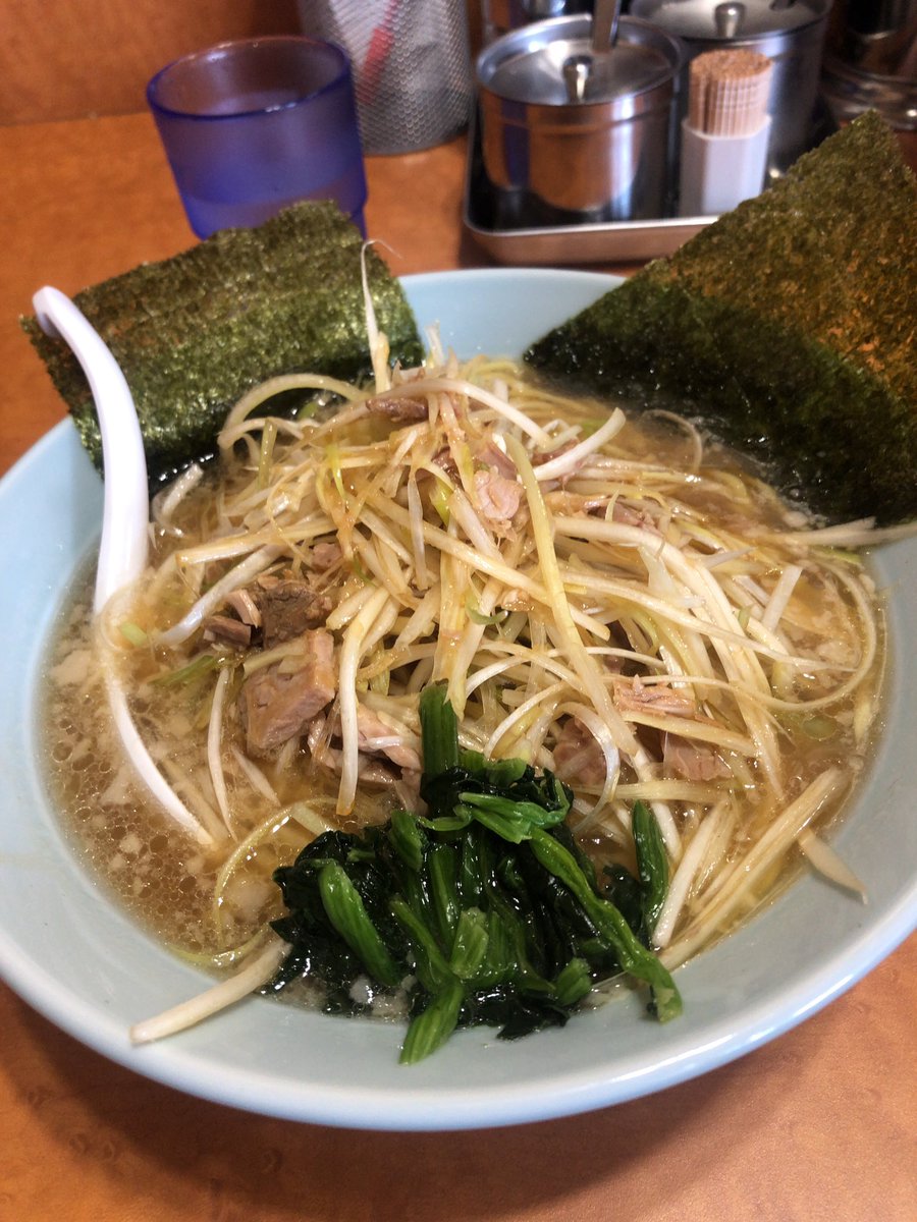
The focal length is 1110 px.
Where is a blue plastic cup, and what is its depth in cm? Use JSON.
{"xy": [259, 129], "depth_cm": 37.7}
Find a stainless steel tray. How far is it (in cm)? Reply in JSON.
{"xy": [580, 236], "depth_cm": 39.7}
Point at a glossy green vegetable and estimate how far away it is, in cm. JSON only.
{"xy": [471, 903], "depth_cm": 24.4}
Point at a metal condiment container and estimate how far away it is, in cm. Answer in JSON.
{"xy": [582, 117], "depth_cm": 37.4}
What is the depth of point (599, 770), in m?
0.26
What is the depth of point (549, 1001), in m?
0.23
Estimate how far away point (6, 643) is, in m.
0.30
